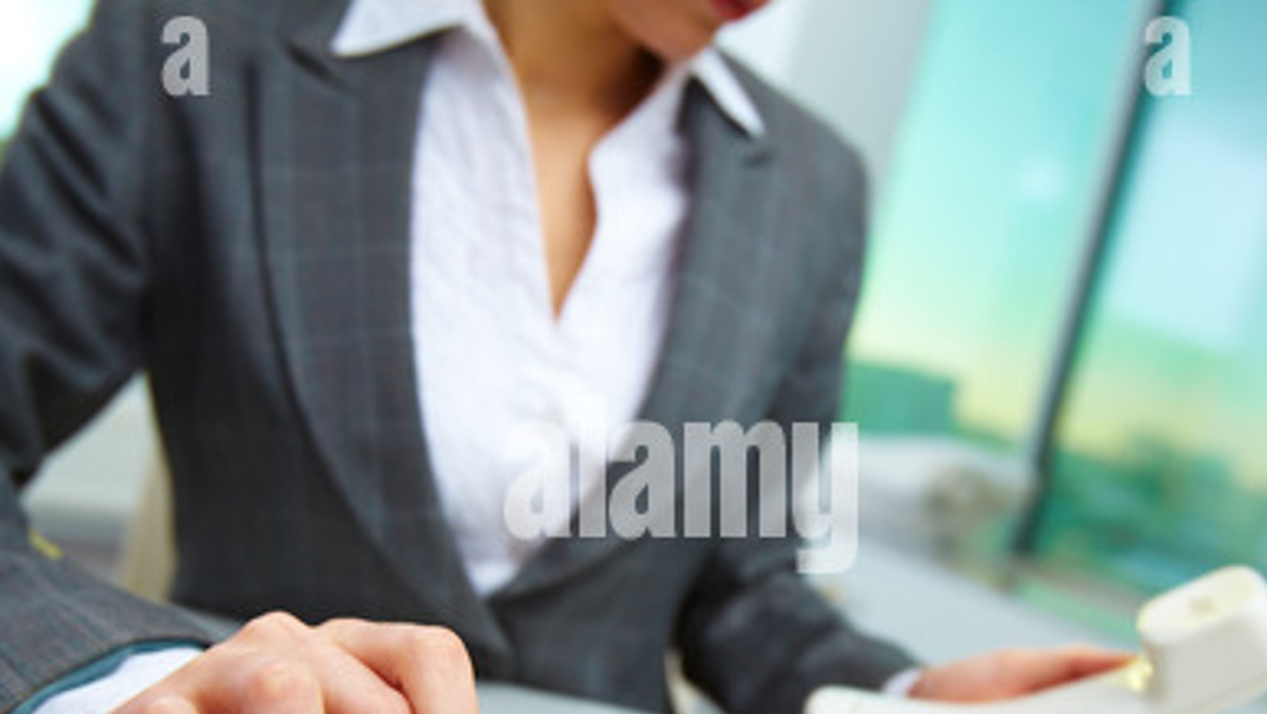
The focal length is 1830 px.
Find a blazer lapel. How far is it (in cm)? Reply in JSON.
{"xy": [358, 296], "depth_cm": 76.3}
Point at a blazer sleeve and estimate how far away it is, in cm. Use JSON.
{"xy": [757, 578], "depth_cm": 93.6}
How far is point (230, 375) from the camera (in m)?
0.791
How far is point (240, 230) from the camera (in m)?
0.775
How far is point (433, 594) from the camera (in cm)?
75.4
